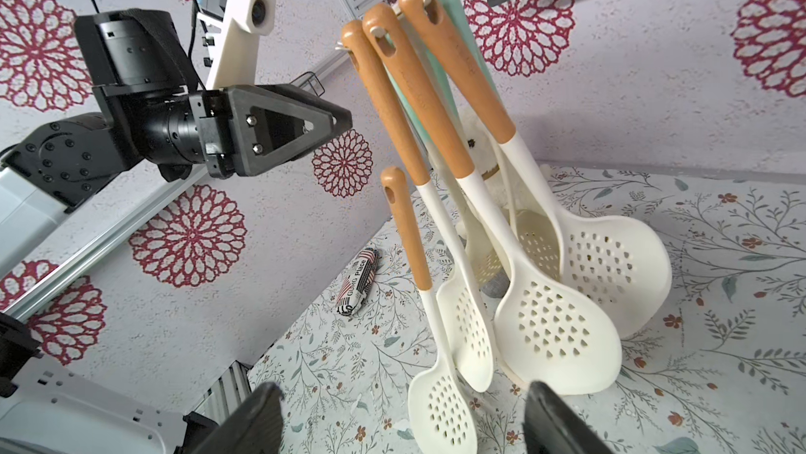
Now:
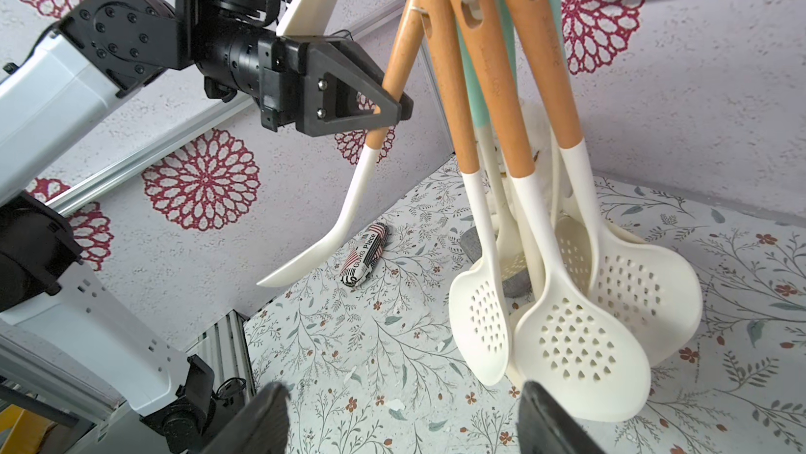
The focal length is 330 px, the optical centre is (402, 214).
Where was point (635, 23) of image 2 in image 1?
[570, 22]
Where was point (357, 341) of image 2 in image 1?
[359, 368]
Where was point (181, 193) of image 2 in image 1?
[170, 252]
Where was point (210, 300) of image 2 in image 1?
[211, 355]
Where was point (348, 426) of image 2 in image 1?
out of view
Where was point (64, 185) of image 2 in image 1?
[52, 265]
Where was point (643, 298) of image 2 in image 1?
[616, 268]
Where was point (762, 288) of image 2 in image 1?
[730, 245]
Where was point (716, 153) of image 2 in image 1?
[669, 126]
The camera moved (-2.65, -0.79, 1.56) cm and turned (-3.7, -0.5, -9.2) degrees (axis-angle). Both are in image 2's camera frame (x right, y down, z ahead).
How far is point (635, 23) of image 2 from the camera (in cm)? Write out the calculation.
Same point in image 1: (570, 22)
Lens distortion: small, but non-square pixels can throw off triangulation
Estimated depth ≈ 47.9 cm
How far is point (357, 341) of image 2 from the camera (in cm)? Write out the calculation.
Same point in image 1: (359, 368)
Lens distortion: small, but non-square pixels can throw off triangulation
Estimated depth ≈ 57.1 cm
